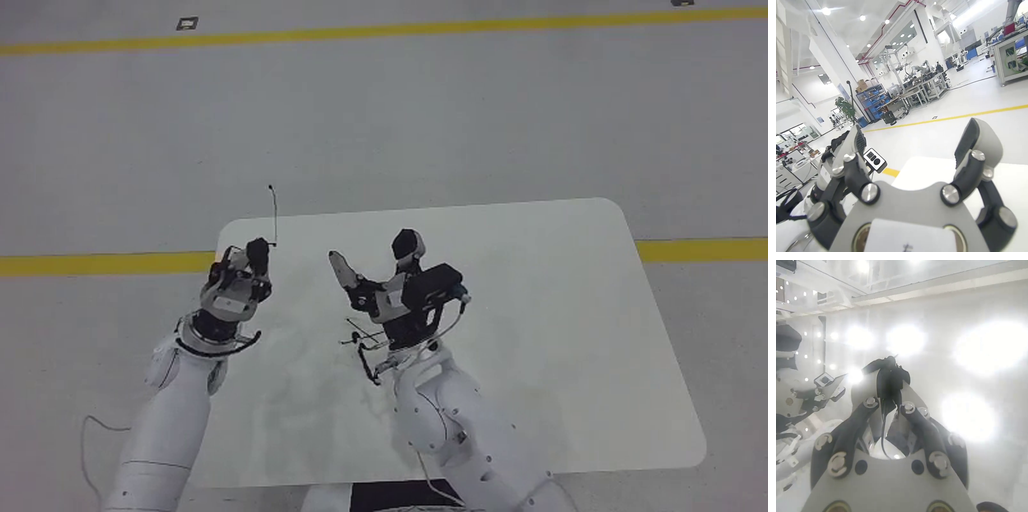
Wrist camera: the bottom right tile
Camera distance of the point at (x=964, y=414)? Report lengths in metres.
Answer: 2.444 m
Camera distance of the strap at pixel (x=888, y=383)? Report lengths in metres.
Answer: 0.131 m
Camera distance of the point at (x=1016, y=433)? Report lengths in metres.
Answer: 2.124 m
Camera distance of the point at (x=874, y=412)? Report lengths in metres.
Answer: 0.099 m
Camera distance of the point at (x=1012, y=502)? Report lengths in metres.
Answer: 2.243 m
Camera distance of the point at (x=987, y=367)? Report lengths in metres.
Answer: 2.150 m
